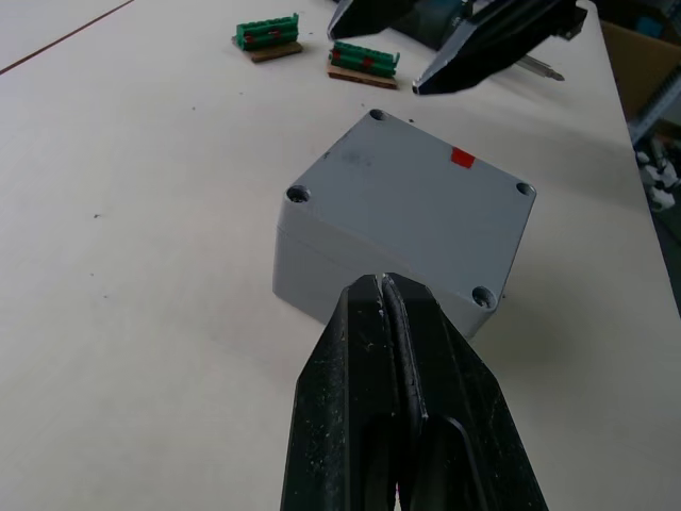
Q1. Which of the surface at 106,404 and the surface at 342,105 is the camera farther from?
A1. The surface at 342,105.

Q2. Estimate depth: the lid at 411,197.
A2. 14.9 centimeters.

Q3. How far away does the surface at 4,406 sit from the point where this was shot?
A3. 12.9 centimeters.

